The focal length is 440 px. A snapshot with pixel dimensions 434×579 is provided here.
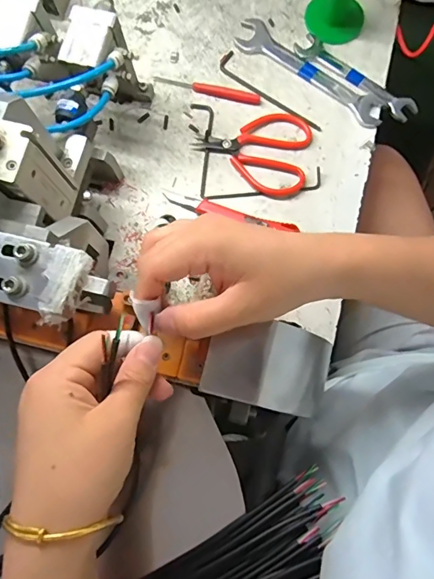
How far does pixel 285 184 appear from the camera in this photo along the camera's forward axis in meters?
0.481

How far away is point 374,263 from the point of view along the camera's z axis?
276 millimetres

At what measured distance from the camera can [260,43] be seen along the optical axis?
520mm

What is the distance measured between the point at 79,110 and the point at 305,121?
0.792 ft

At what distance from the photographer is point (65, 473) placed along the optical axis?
0.680 feet

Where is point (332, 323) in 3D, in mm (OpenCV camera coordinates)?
(118, 35, 451)

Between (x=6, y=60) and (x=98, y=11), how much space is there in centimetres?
9.8

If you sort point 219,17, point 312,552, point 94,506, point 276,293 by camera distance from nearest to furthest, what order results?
point 94,506, point 276,293, point 312,552, point 219,17

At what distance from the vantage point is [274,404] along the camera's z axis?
0.989 ft

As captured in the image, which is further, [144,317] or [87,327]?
[87,327]

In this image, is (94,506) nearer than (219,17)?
Yes

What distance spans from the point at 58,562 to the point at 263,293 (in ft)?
0.533

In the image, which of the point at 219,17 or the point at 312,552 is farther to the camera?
the point at 219,17

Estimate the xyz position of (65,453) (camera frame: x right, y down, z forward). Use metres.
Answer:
(-0.072, 0.079, 0.212)

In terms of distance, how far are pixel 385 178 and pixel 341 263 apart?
1.238 ft

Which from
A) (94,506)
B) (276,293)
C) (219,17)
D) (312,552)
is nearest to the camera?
(94,506)

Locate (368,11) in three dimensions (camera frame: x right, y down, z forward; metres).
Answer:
(0.180, -0.329, 0.525)

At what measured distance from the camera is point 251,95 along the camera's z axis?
50.5cm

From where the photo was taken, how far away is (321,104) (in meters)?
0.501

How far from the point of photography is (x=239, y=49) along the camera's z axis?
52.1 centimetres

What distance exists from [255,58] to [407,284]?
363mm

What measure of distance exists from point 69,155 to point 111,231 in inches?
4.01

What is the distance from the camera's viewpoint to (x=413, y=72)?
1205 mm
